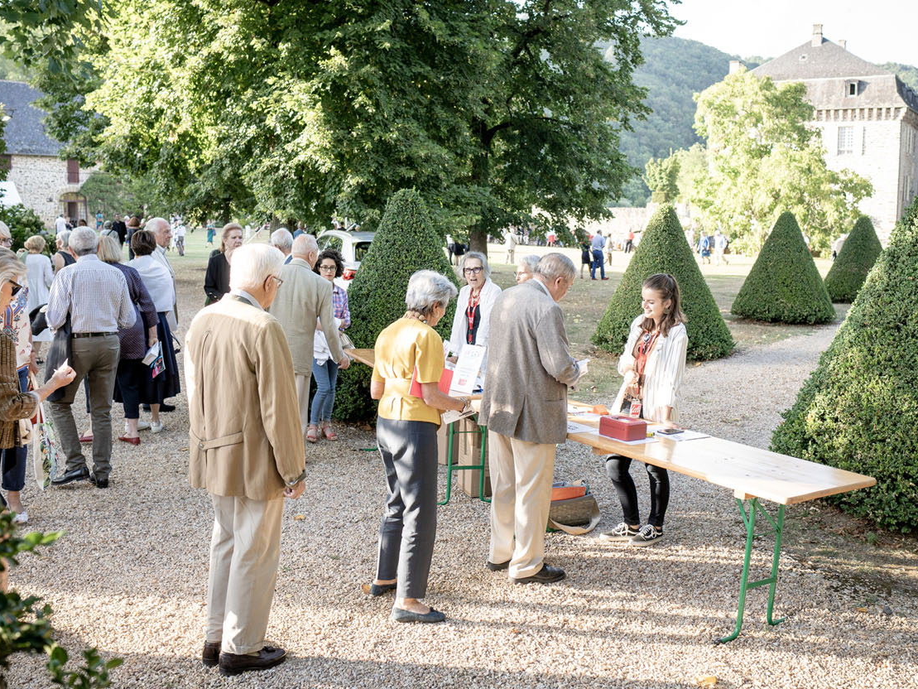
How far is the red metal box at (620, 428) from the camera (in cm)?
528.5
